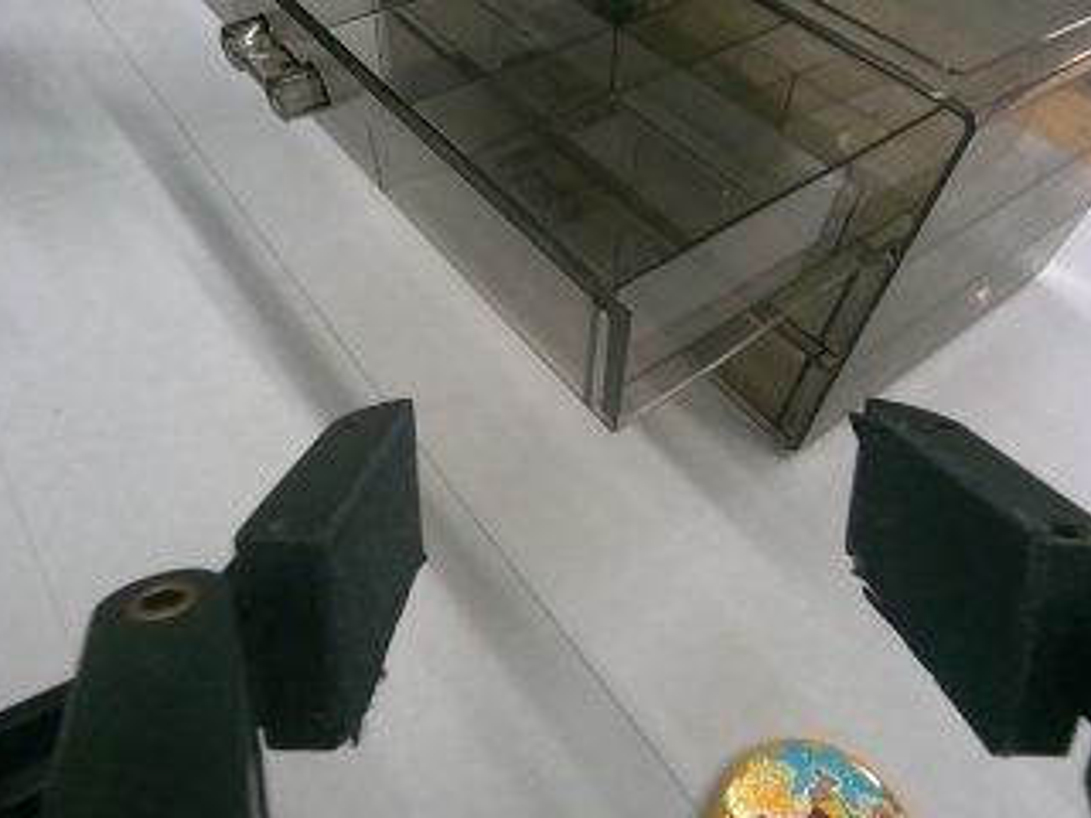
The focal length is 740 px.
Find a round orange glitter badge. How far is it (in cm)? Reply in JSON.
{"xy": [796, 778], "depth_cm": 15.0}
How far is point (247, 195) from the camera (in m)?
0.262
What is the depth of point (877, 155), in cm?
13.5
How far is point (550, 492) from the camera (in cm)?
19.5
